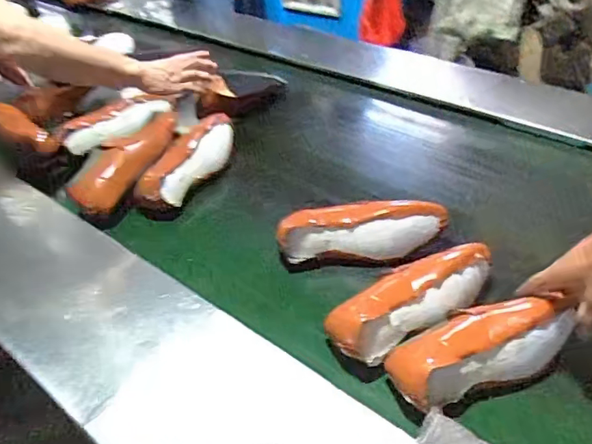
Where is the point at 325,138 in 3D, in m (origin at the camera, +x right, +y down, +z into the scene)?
(0.066, -0.186, 1.135)

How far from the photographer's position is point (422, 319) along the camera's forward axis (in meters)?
0.682

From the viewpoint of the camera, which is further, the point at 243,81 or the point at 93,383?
the point at 243,81

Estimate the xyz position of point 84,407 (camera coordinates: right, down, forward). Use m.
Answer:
(-0.258, 0.225, 0.620)

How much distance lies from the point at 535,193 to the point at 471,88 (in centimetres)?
51.0

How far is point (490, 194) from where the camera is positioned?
966 mm

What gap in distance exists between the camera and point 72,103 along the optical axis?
128.5 centimetres

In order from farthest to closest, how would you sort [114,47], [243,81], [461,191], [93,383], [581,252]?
[114,47], [243,81], [461,191], [93,383], [581,252]

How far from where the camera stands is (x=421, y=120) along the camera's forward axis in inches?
45.91

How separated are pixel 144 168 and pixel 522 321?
2.205 feet

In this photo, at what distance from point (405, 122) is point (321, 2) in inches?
63.39

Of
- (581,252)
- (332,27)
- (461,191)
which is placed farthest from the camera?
(332,27)

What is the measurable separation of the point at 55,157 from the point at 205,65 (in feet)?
1.203

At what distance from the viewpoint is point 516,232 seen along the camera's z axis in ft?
3.167

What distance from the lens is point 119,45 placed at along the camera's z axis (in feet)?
4.982

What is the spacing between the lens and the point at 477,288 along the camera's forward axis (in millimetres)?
710

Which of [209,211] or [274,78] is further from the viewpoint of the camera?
[274,78]

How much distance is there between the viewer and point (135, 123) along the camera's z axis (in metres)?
1.136

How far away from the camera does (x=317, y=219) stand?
2.662 feet

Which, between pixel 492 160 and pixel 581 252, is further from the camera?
pixel 492 160

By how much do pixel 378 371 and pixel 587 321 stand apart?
25.1cm

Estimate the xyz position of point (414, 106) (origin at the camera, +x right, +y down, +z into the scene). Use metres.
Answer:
(0.280, -0.272, 1.202)

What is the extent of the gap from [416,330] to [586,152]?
622 mm
